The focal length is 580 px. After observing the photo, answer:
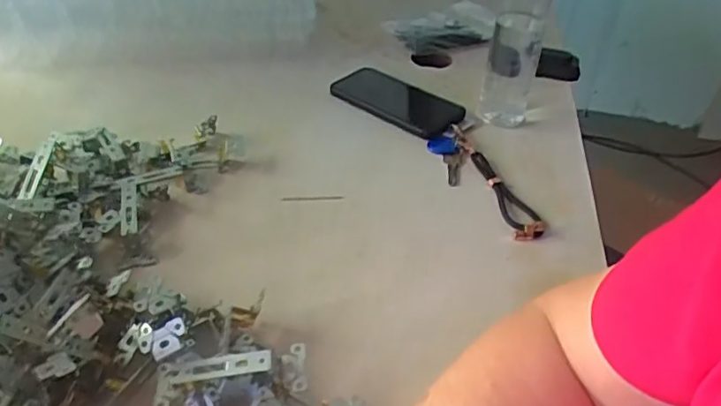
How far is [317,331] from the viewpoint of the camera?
45.9 centimetres

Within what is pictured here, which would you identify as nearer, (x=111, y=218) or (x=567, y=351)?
(x=567, y=351)

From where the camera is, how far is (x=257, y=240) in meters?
0.525

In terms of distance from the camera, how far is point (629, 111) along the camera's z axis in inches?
82.11

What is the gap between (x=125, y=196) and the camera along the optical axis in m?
0.535

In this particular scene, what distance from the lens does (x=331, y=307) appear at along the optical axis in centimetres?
48.0

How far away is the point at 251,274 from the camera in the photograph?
497mm

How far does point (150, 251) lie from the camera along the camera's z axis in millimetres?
513

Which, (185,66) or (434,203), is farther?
(185,66)

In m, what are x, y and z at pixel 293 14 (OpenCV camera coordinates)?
(-0.087, -0.247, 0.759)

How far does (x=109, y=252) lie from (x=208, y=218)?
9.1 cm

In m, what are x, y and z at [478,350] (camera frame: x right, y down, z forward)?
(0.075, 0.093, 0.366)

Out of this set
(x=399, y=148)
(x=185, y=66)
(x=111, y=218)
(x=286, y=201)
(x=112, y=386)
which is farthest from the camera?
(x=185, y=66)

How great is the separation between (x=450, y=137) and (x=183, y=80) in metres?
0.384

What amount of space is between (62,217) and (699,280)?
480 millimetres

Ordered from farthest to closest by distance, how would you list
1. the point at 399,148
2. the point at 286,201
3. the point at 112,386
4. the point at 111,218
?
the point at 399,148
the point at 286,201
the point at 111,218
the point at 112,386

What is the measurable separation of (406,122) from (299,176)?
0.482ft

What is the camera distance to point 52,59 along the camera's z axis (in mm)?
762

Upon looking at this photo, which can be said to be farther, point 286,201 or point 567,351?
point 286,201

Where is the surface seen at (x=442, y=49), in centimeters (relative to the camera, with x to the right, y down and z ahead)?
(11.9, -22.4, 84.6)

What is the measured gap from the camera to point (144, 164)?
0.594 meters

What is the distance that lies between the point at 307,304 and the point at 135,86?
49.1 cm

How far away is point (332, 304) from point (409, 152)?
10.13 inches
